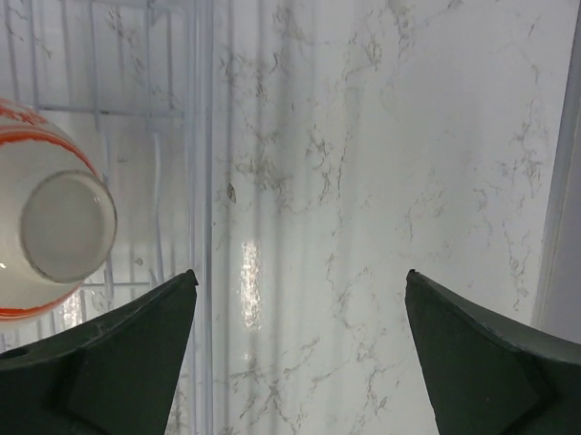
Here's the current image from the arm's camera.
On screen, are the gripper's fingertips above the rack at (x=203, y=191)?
No.
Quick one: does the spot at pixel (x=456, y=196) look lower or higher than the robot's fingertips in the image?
In the image, the spot at pixel (x=456, y=196) appears higher than the robot's fingertips.
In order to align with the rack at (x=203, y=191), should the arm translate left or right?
Left!
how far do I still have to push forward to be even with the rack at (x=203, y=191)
About 110 mm along the axis.
